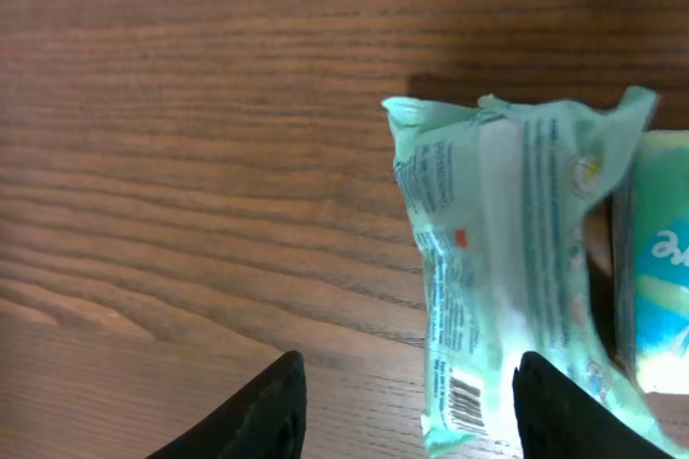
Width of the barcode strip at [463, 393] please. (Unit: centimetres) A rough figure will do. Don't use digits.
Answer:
One centimetre.
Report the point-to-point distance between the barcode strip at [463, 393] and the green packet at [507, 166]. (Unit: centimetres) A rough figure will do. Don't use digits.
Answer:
Seven centimetres.
